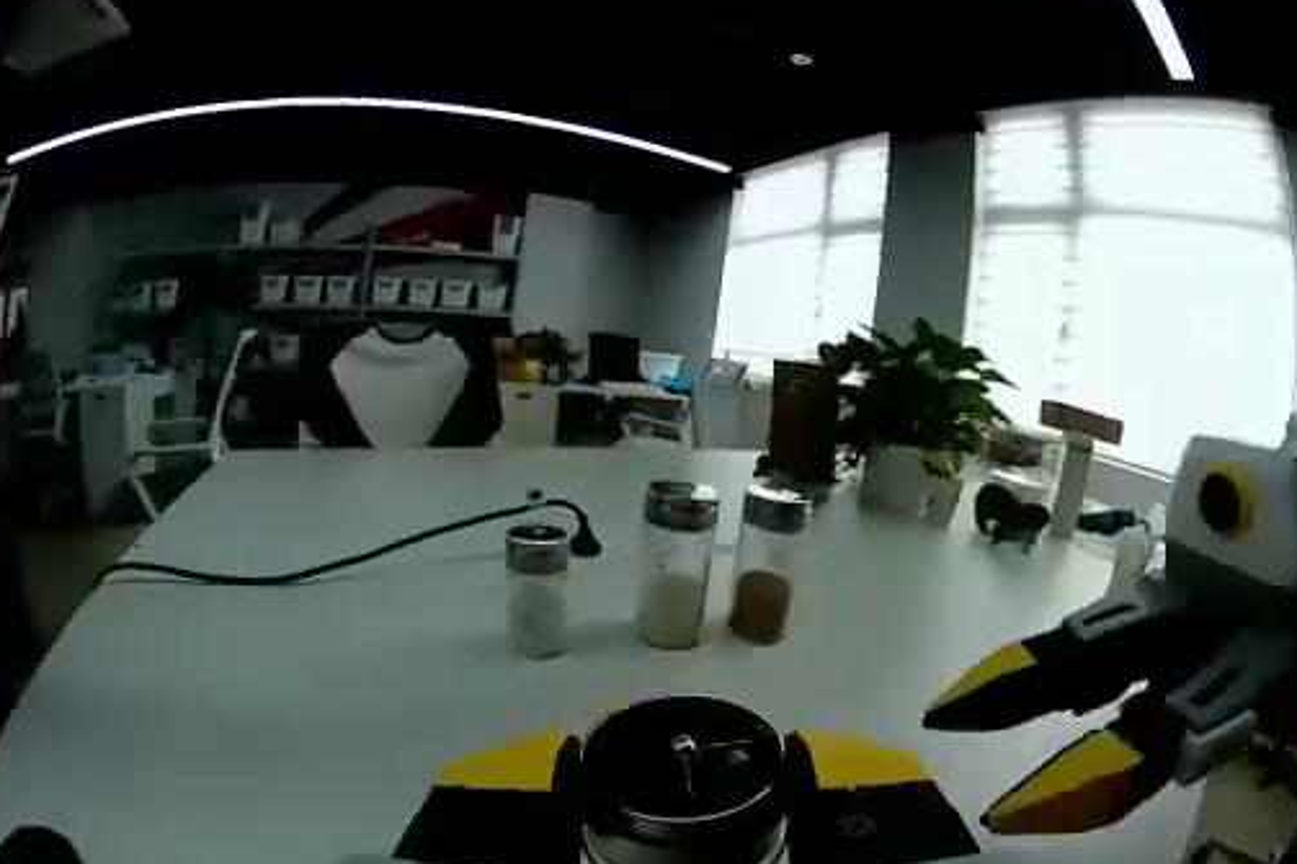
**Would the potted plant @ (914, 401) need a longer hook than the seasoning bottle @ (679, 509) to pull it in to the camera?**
yes

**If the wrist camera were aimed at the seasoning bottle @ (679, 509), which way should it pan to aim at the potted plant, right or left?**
right

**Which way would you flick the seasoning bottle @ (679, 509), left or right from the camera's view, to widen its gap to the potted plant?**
left

